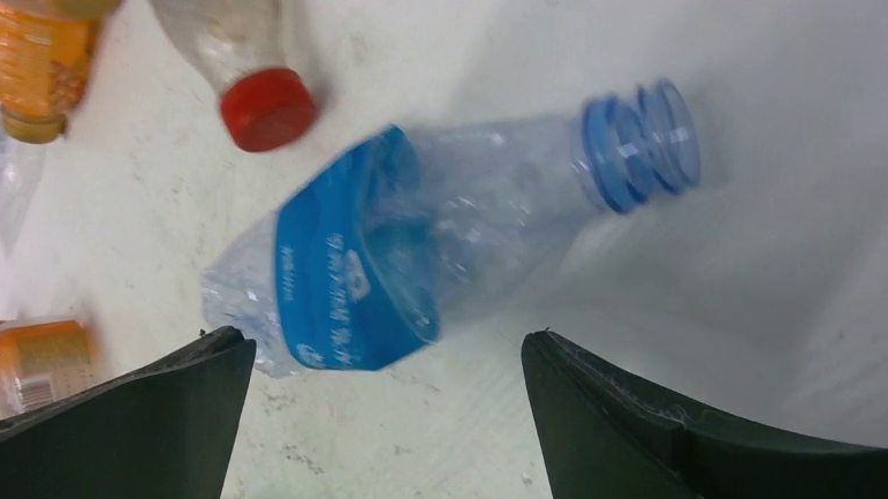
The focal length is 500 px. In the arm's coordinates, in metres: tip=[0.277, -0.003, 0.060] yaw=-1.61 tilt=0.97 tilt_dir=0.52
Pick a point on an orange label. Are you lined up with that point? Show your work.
Orange label: at (35, 48)
Where the gripper would land if lowered straight down: (408, 331)
Gap right in the image ≈ -0.316 m
Gap up in the image ≈ 0.152 m
Image right, in the arm's axes = (cos(yaw), sin(yaw)) = (cos(-1.61), sin(-1.61)) = (-0.039, -0.999)
Image up, in the arm's axes = (-sin(yaw), cos(yaw)) = (0.999, -0.039)
Move = gap right × image right + gap up × image up = -0.316 × (-0.039, -0.999) + 0.152 × (0.999, -0.039) = (0.164, 0.310) m
Target = tip + move = (0.277, -0.003) + (0.164, 0.310) = (0.441, 0.307) m
Distance to move = √(0.164² + 0.310²) = 0.351 m
Lined up (within 0.02 m)? 0.351 ≥ 0.02, so no
